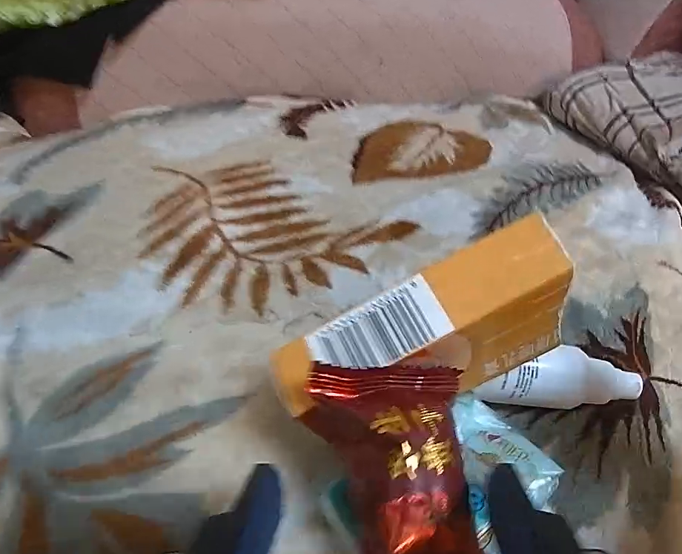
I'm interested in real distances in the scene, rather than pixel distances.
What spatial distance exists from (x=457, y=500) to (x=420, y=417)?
0.025 m

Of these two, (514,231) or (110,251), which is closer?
(514,231)

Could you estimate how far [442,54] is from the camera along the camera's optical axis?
495mm

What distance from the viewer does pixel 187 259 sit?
234 mm

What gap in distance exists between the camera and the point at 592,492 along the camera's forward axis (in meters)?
0.155

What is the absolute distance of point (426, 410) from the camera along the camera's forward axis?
121 mm

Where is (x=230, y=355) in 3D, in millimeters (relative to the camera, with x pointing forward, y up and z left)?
(191, -33, 48)

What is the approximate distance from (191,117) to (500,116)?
0.341m

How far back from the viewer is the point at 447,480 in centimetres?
10.9

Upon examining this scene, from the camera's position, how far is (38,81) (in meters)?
0.382

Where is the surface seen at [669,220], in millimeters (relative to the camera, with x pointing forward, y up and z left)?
(338, 65, -296)

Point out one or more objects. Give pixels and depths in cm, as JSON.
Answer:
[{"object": "orange box", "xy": [462, 315], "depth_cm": 13.6}, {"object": "red wrapper", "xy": [411, 486], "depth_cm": 10.6}]

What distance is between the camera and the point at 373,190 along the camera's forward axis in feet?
1.015

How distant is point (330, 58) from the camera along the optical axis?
0.461 meters

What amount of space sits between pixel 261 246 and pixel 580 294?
0.192 meters

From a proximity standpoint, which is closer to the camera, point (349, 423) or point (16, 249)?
point (349, 423)

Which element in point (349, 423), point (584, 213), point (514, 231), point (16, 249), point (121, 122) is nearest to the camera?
point (349, 423)

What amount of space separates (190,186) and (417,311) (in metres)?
0.211
